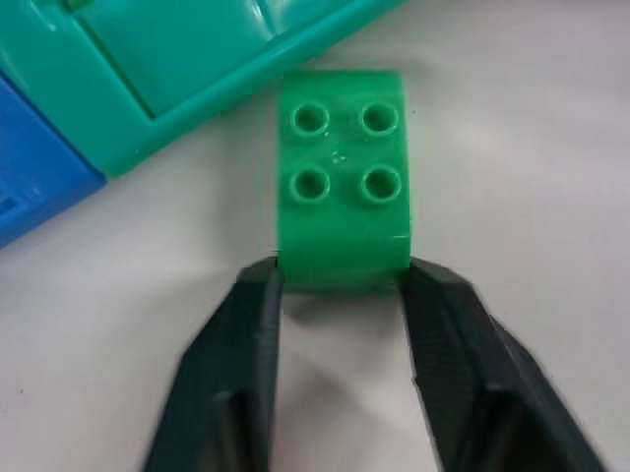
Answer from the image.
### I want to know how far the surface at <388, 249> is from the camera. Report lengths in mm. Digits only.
89

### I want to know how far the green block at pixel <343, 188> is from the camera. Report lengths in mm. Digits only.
88

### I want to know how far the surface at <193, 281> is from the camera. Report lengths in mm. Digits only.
110

